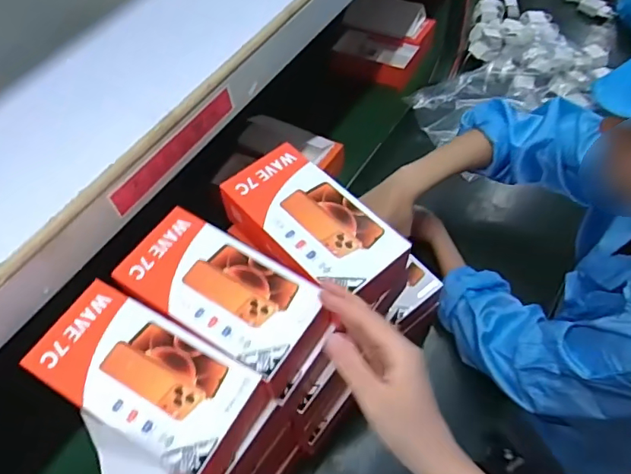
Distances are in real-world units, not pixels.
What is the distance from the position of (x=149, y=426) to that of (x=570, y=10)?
4.600ft

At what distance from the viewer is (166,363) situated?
0.429 metres

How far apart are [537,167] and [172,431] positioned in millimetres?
659

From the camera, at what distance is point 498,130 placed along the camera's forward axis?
0.778m

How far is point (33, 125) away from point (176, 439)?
0.361 metres

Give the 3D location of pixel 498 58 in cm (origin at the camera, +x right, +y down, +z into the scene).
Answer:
(39.7, -38.8, 114.1)

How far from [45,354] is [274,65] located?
0.396 meters

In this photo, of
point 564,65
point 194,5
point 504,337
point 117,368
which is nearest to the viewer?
point 117,368

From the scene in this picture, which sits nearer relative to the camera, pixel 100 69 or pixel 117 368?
pixel 117 368

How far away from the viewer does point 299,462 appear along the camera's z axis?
2.159 feet

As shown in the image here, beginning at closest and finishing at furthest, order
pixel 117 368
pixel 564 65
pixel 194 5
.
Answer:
pixel 117 368 → pixel 194 5 → pixel 564 65

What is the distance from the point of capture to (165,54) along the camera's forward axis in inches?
23.51

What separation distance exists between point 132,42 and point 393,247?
0.379 metres

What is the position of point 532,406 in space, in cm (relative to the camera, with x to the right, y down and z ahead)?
(27.0, 21.1, 66.2)

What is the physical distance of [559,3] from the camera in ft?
4.454

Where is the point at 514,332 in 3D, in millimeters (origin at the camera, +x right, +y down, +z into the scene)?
(263, 127, 702)

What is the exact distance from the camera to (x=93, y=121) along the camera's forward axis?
0.565 m

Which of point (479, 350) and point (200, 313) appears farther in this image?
point (479, 350)

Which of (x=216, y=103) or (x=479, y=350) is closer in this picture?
(x=216, y=103)

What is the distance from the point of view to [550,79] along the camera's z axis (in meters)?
1.125

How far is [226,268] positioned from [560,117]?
0.581 meters

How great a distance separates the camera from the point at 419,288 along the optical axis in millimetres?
721

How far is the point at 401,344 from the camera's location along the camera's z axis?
39.3 cm
